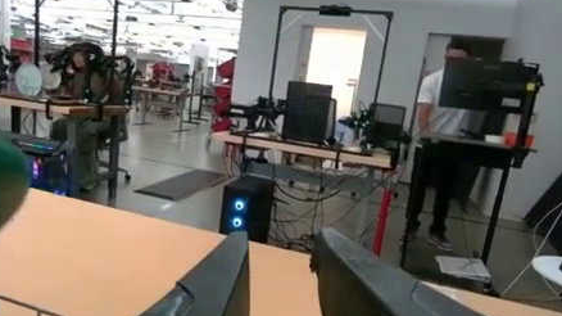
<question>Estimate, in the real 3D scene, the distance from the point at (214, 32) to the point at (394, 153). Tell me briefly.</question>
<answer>~3.80 meters</answer>
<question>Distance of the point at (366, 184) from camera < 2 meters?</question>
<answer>nope</answer>
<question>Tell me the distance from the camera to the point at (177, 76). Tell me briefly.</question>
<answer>Depth: 5.87 meters.</answer>
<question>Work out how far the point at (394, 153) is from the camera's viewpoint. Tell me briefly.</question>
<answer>2.98 meters.</answer>
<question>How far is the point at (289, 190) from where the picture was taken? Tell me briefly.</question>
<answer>Roughly 3.64 meters.</answer>
